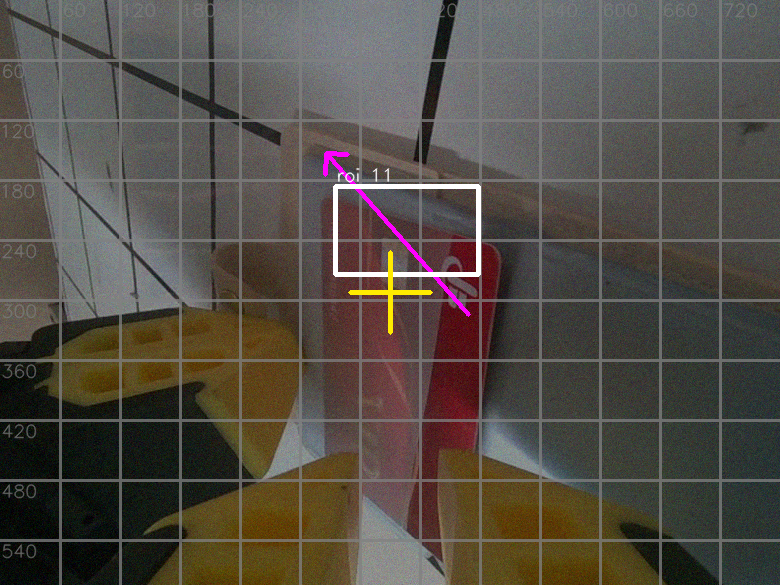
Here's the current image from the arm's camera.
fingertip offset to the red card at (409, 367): Right by 0.2 centimetres, up by 0.7 centimetres, forward by 2.7 centimetres.
